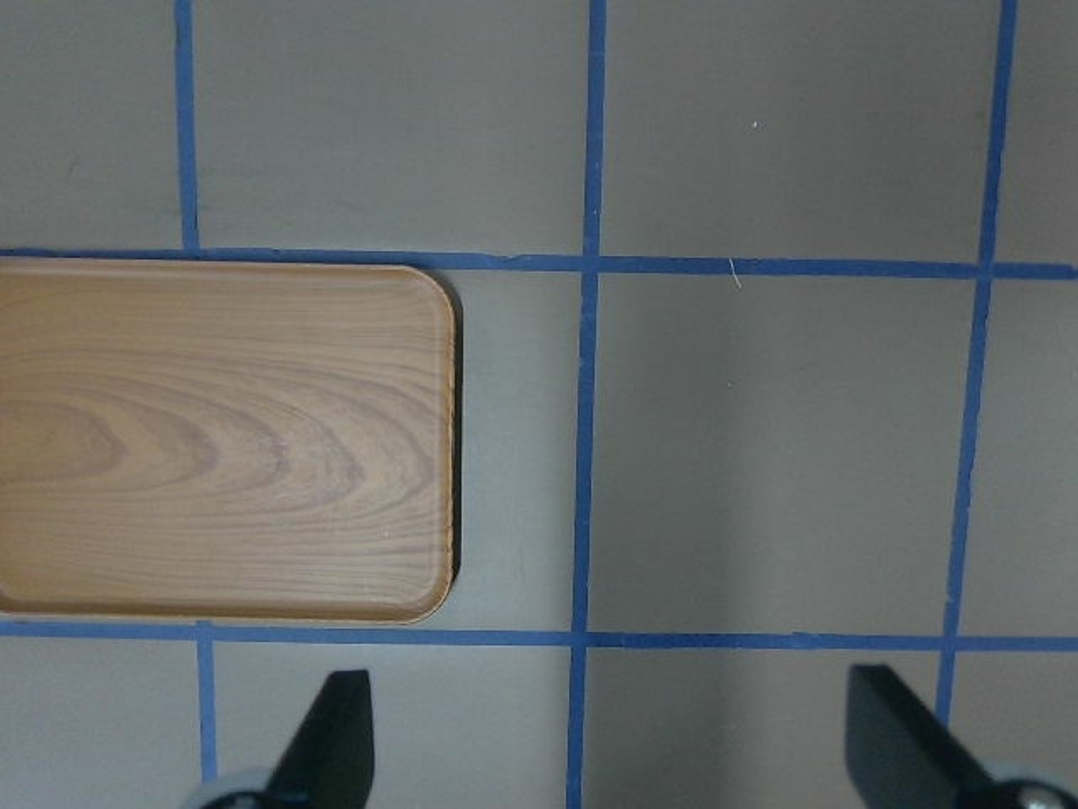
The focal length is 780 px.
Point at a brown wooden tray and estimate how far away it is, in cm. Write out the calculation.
Pixel: (226, 433)
Edges: (223, 615), (229, 263)
Size in pixels = √((229 - 223)² + (615 - 263)²) = 352 px
Real size ≈ 22.4 cm
Distance = focal length × real size / size in pixels = 780 × 22.4 / 352 = 49.6 cm
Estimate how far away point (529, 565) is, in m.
0.502
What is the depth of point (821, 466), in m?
0.494
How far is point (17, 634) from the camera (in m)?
0.505
